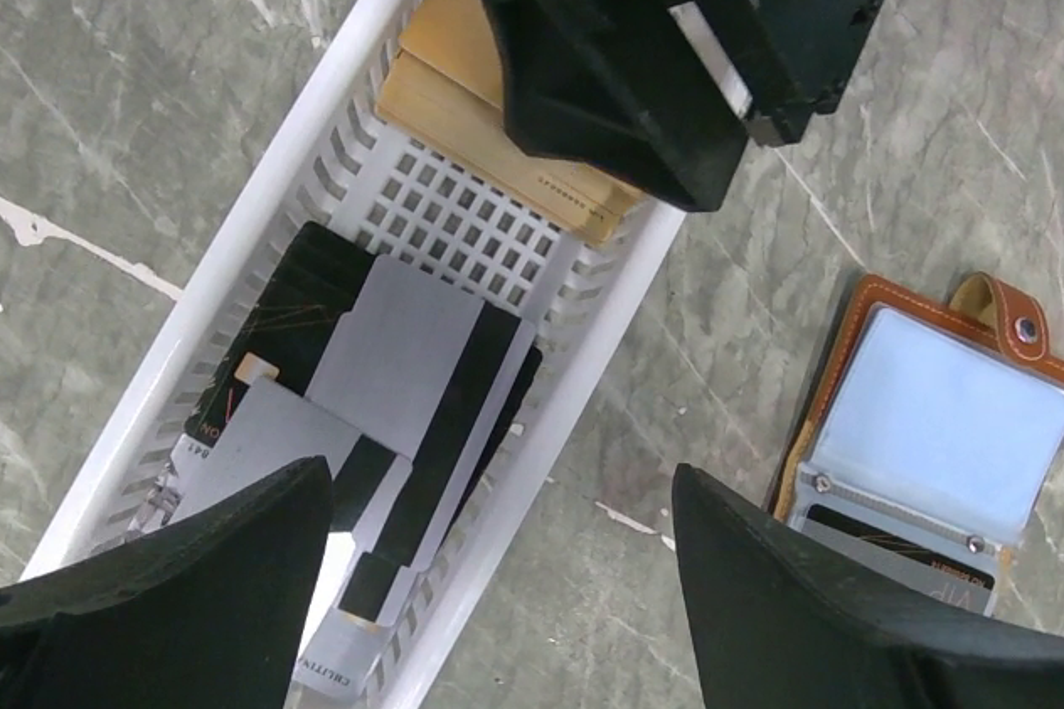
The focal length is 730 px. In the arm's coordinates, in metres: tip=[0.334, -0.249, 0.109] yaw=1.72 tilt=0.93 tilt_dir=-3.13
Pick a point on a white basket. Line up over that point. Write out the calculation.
White basket: at (345, 174)
Where the gripper would land: (465, 456)
Offset right in the image ≈ -0.039 m
Offset up in the image ≈ 0.090 m
Image right, in the arm's axes = (cos(yaw), sin(yaw)) = (cos(1.72), sin(1.72)) = (-0.149, 0.989)
Image up, in the arm's axes = (-sin(yaw), cos(yaw)) = (-0.989, -0.149)
Move = offset right · image right + offset up · image up = -0.039 · (-0.149, 0.989) + 0.090 · (-0.989, -0.149) = (-0.083, -0.052) m
Goal = tip + move = (0.334, -0.249) + (-0.083, -0.052) = (0.251, -0.301) m
Length of the move = √((-0.083)² + (-0.052)²) = 0.098 m
Lined up before the move (within 0.02 m)? 0.098 ≥ 0.02, so no
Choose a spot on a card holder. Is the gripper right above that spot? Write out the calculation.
Card holder: at (926, 447)
Where the gripper would land: (465, 456)
Offset right in the image ≈ 0.169 m
Offset up in the image ≈ 0.003 m
Image right, in the arm's axes = (cos(yaw), sin(yaw)) = (cos(1.72), sin(1.72)) = (-0.149, 0.989)
Image up, in the arm's axes = (-sin(yaw), cos(yaw)) = (-0.989, -0.149)
Move = offset right · image right + offset up · image up = 0.169 · (-0.149, 0.989) + 0.003 · (-0.989, -0.149) = (-0.028, 0.167) m
Goal = tip + move = (0.334, -0.249) + (-0.028, 0.167) = (0.306, -0.082) m
Length of the move = √((-0.028)² + 0.167²) = 0.169 m
Lined up (within 0.02 m)? 0.169 ≥ 0.02, so no
